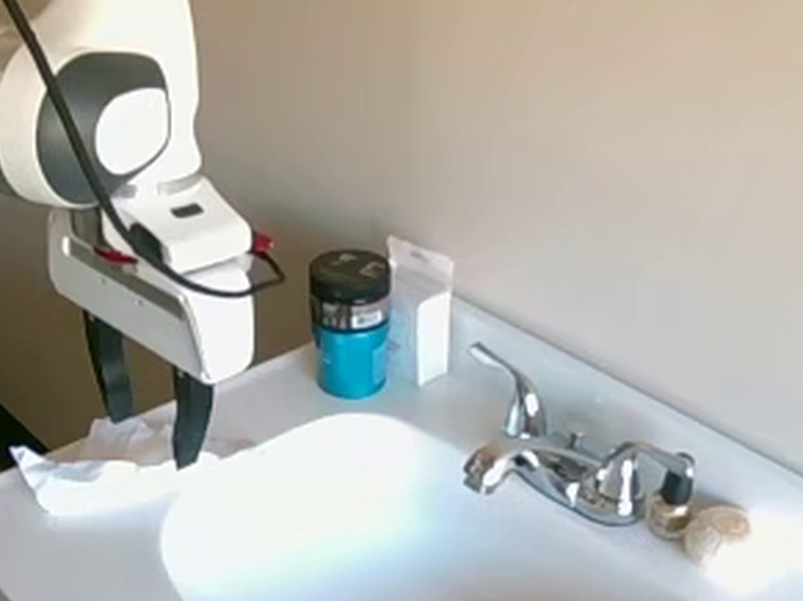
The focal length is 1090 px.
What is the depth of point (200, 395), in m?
0.769
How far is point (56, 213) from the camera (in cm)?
78.2
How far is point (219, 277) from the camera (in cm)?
70.1
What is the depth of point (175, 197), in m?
0.704
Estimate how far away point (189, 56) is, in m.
0.678
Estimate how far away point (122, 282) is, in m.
0.754
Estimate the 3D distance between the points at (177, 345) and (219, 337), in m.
0.040
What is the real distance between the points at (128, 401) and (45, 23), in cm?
32.4
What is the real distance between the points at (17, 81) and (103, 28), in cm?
6.4
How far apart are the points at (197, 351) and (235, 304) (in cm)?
4.0
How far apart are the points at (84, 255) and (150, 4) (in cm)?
20.8
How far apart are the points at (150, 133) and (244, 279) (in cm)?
11.7
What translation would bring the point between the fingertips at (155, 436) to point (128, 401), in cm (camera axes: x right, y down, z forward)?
-2.6, -2.8, 1.8
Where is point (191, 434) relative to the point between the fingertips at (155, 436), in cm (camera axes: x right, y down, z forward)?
3.8, -0.3, -4.7
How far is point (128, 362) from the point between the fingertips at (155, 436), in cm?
6.1
